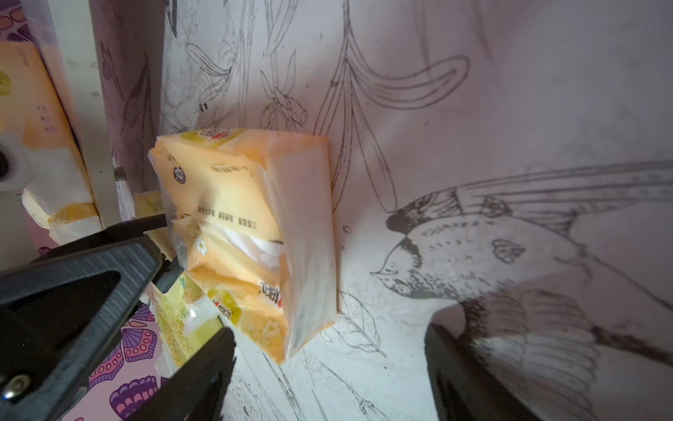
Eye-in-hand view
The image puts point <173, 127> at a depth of 9.1 inches.
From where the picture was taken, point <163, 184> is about 6.4 inches away.
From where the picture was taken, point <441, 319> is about 3.6 inches away.
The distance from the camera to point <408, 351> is 4.2 inches.
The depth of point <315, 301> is 4.5 inches.
